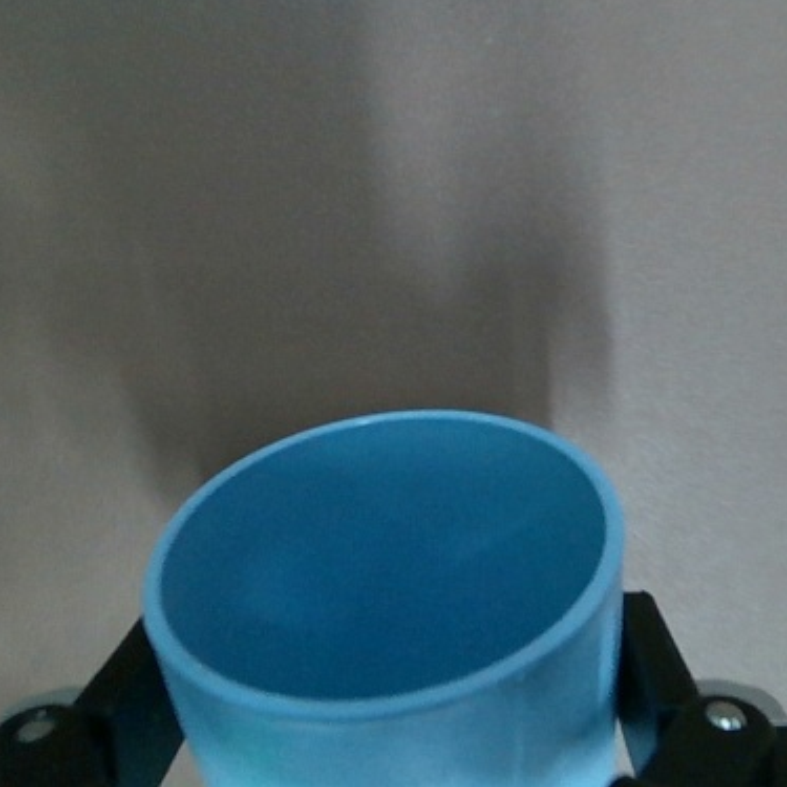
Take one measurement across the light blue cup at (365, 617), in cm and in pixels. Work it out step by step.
Physical size ≈ 7.1 cm
Opposite edges: (145, 617), (620, 617)
Size in the image = 620 - 145 = 475 px
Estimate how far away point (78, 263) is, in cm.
17.8
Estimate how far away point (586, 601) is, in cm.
11.6
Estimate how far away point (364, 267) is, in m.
0.180
